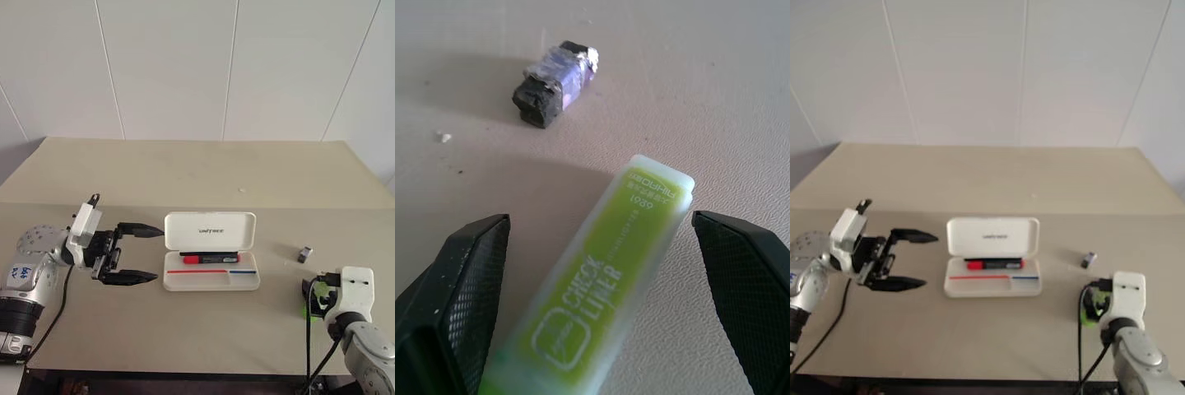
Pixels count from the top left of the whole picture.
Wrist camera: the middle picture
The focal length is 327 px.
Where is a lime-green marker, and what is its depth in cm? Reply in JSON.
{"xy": [601, 280], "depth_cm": 8.3}
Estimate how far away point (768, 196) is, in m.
0.12
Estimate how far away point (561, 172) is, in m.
0.12
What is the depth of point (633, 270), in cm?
8.5
